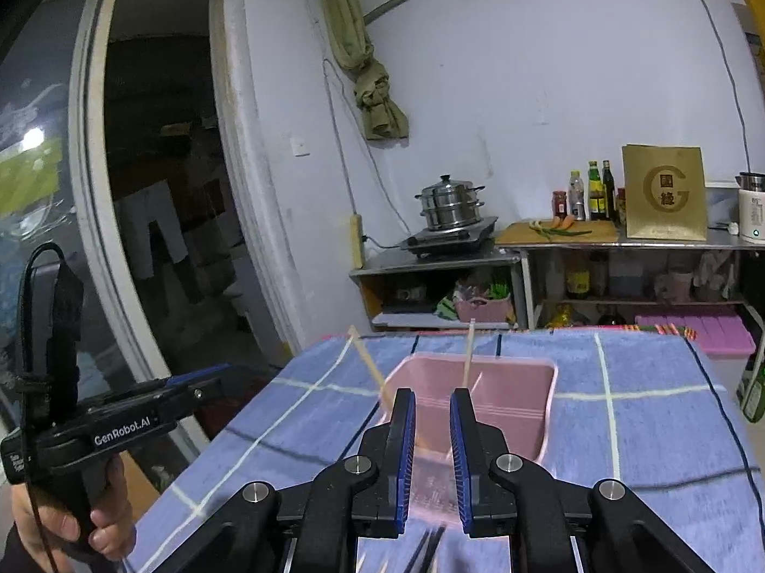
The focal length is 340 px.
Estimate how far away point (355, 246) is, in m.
1.425
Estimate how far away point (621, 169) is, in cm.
118.8
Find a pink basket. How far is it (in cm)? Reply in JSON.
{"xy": [481, 310], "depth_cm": 128.1}
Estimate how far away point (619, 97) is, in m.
1.043
